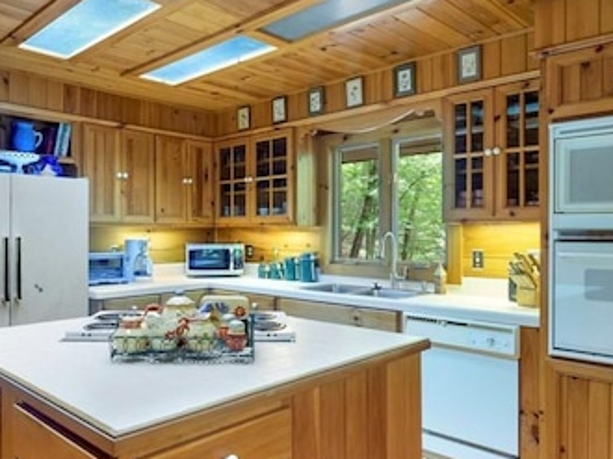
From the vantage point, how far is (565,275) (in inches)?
103

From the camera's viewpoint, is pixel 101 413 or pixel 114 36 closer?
pixel 101 413

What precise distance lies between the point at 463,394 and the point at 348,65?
7.06 ft

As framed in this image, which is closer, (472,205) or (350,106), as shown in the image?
(472,205)

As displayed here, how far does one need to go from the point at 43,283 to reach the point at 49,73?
1.49 meters

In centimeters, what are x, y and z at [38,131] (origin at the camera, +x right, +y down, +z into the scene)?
(-199, -73, 362)

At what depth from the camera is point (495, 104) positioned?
126 inches

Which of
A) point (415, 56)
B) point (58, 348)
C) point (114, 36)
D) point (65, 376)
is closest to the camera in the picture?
point (65, 376)

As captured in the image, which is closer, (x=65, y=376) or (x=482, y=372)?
(x=65, y=376)

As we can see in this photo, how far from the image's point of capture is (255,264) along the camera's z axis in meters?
4.79

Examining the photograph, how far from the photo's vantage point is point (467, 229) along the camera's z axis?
11.7ft

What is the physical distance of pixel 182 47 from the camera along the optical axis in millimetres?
3028

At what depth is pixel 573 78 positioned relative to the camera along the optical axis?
2.61 meters

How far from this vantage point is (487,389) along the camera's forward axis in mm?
2891

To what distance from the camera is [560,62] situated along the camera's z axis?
2648mm

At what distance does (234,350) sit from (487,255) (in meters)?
2.29

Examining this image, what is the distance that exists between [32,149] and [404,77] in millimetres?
2556

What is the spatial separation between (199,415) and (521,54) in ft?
9.05

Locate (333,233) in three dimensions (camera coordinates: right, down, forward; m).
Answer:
(0.19, 0.03, 4.34)

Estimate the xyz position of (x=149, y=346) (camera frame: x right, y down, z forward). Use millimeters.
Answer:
(-497, 368, 1589)

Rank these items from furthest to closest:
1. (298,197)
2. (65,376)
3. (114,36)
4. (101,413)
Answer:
(298,197) > (114,36) > (65,376) > (101,413)

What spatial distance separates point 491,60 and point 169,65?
1946mm

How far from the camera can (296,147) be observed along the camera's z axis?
419 centimetres
